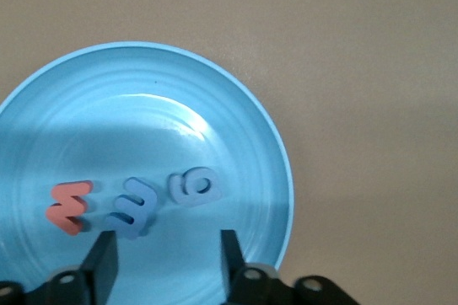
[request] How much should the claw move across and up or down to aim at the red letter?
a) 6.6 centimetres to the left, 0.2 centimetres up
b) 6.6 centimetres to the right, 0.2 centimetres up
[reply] a
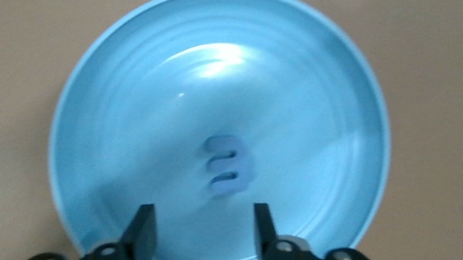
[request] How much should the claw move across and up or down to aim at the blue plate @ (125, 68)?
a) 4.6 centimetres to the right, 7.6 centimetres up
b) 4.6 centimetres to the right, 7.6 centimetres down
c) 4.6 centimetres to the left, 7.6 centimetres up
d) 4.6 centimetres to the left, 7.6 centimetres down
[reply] c
